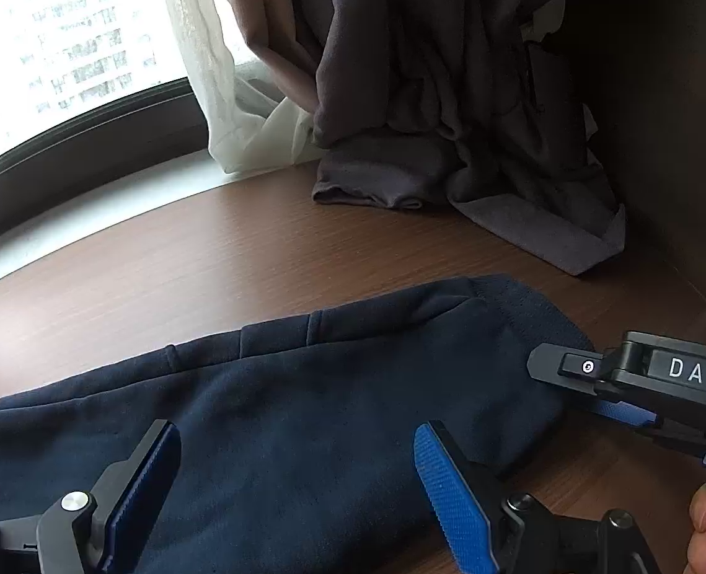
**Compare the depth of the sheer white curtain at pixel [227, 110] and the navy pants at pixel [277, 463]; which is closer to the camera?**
the navy pants

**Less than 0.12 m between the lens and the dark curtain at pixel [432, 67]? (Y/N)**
N

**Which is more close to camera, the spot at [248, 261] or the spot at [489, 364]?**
the spot at [489, 364]

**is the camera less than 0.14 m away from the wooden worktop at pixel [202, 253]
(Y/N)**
N

